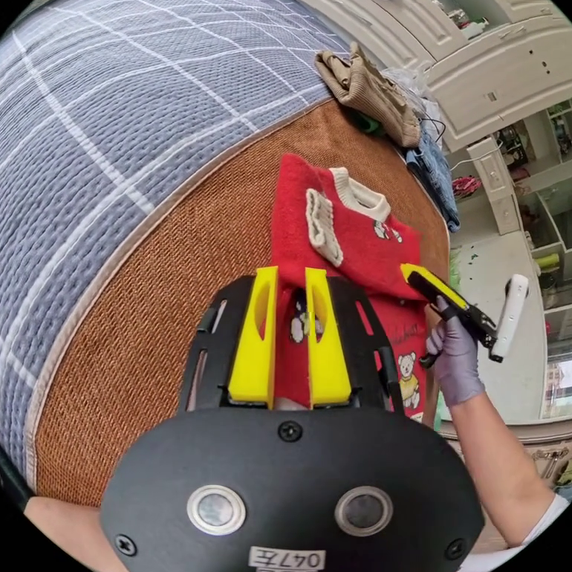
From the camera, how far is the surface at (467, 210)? around 263.1 centimetres
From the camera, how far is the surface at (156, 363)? around 27.1 centimetres
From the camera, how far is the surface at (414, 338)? around 62.9 centimetres
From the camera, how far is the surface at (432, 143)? around 106.4 centimetres
